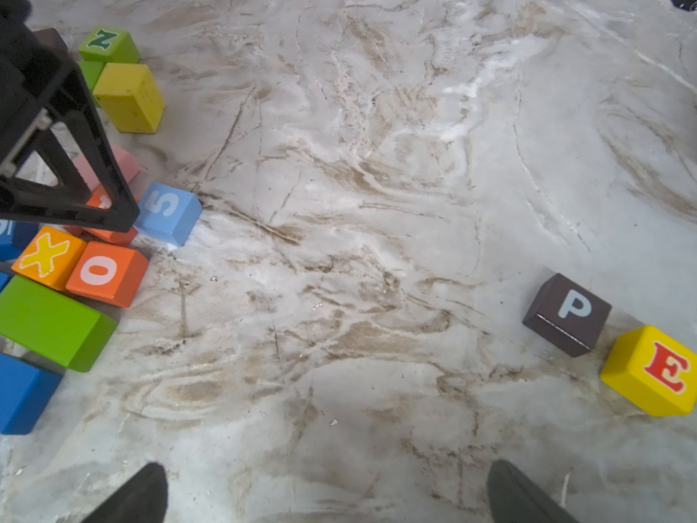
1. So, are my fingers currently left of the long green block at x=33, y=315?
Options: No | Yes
No
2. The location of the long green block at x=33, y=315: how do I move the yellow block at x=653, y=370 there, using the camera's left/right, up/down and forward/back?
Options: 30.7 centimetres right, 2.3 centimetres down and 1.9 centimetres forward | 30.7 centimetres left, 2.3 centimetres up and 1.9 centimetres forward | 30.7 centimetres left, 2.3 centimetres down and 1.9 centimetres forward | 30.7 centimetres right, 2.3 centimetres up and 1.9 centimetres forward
30.7 centimetres left, 2.3 centimetres up and 1.9 centimetres forward
